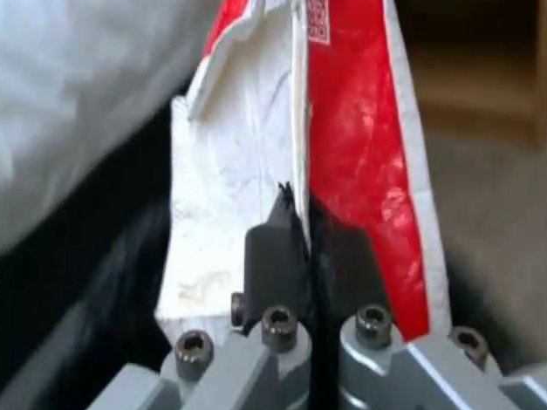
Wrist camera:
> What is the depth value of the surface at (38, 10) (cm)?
51.3 cm
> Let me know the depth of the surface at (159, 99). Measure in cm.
65.9 cm
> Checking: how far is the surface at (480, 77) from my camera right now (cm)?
86.8 cm
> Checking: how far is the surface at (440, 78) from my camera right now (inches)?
35.8 in
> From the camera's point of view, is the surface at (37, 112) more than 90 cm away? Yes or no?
no
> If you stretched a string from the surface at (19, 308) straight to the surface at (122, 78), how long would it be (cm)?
28.1 cm
